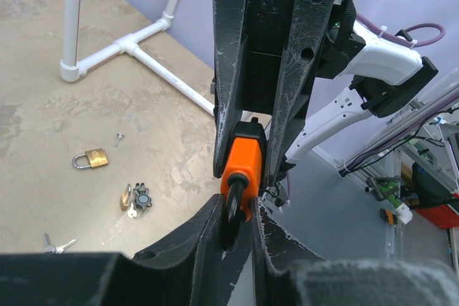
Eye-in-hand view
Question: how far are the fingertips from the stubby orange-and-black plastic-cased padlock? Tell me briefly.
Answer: 0.8 inches.

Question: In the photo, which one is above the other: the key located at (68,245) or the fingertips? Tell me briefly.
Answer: In the photo, the fingertips are above the key located at (68,245).

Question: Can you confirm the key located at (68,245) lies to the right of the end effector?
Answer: no

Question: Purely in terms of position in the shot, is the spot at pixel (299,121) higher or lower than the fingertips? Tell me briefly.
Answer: In the shot, the spot at pixel (299,121) appears higher than the fingertips.

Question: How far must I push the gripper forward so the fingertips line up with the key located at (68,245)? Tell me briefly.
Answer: Approx. 4.2 inches.

